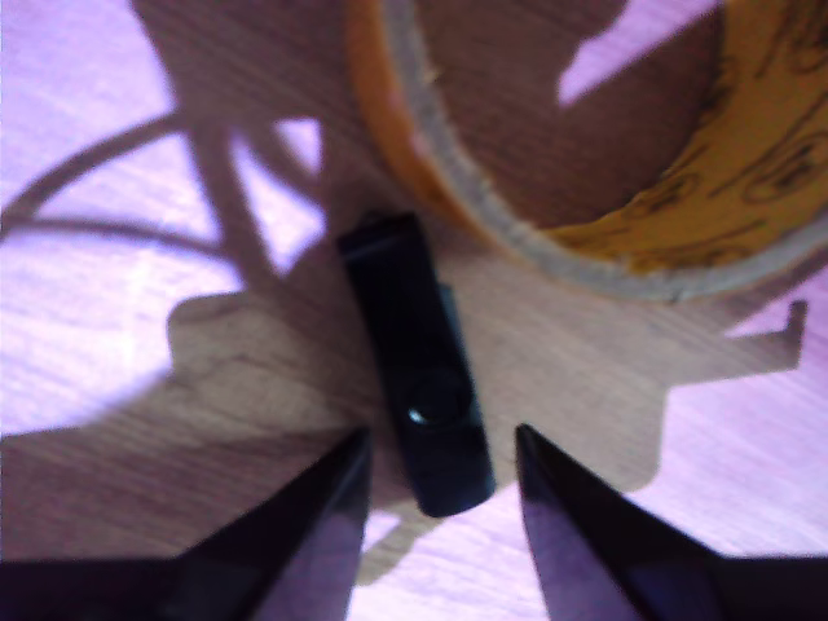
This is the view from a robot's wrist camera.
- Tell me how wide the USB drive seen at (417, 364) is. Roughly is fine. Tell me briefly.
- Probably around 0.02 meters.
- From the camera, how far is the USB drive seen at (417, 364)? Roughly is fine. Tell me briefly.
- It's about 0.12 meters away.
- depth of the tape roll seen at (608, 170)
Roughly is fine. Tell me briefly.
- The depth is 0.13 meters.
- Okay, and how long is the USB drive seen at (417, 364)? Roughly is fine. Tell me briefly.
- Around 0.07 meters long.
